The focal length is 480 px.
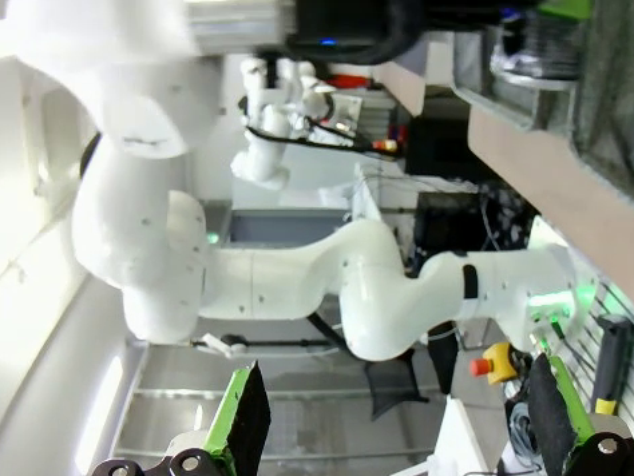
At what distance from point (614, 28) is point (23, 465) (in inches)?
105.75

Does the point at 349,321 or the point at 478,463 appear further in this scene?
the point at 478,463

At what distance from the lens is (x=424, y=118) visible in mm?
1753

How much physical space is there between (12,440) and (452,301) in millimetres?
2230

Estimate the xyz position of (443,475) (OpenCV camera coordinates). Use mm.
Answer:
(294, 571, 1057)

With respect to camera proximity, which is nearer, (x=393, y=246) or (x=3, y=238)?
(x=393, y=246)

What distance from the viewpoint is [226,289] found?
0.670 metres

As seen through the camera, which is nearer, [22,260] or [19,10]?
[19,10]

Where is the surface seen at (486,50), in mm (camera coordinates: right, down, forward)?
(262, -298, 705)

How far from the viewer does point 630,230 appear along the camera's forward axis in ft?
1.383

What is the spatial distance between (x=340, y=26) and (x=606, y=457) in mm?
225

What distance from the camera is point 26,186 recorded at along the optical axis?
2.288 meters

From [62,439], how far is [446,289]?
101.51 inches

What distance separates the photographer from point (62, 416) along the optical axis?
2.446 meters

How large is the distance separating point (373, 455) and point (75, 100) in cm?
302.5

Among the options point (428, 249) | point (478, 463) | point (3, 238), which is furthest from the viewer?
point (428, 249)

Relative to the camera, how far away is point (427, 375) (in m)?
2.994

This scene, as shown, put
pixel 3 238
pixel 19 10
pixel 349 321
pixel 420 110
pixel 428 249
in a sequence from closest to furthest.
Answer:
pixel 19 10 < pixel 349 321 < pixel 420 110 < pixel 3 238 < pixel 428 249

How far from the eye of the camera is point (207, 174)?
5709 mm

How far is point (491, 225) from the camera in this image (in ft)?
8.943

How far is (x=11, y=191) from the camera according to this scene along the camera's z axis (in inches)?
83.98

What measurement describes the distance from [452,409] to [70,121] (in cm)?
278.4

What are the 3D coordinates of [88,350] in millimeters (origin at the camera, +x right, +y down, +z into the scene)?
(-1511, 731, 2945)
